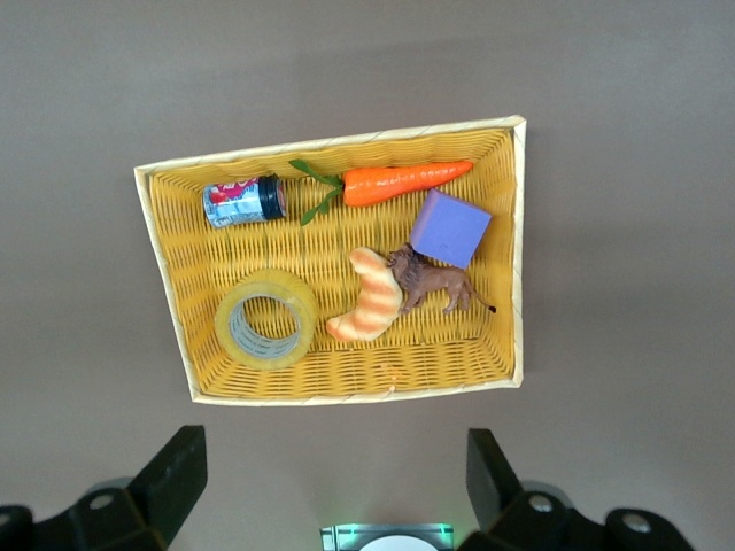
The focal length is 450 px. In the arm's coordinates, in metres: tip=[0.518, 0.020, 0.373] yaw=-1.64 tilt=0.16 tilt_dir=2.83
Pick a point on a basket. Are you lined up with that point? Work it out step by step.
Basket: at (345, 398)
Going straight down, the gripper lands at: (370, 242)
Gap right in the image ≈ -0.028 m
Gap up in the image ≈ -0.171 m
Image right, in the arm's axes = (cos(yaw), sin(yaw)) = (cos(-1.64), sin(-1.64)) = (-0.069, -0.998)
Image up, in the arm's axes = (-sin(yaw), cos(yaw)) = (0.998, -0.069)
Move = gap right · image right + gap up · image up = -0.028 · (-0.069, -0.998) + (-0.171) · (0.998, -0.069) = (-0.169, 0.040) m
New position = tip + move = (0.518, 0.020) + (-0.169, 0.040) = (0.349, 0.060) m
Length of the move = √((-0.169)² + 0.040²) = 0.174 m
Lined up (within 0.02 m)? 0.174 ≥ 0.02, so no
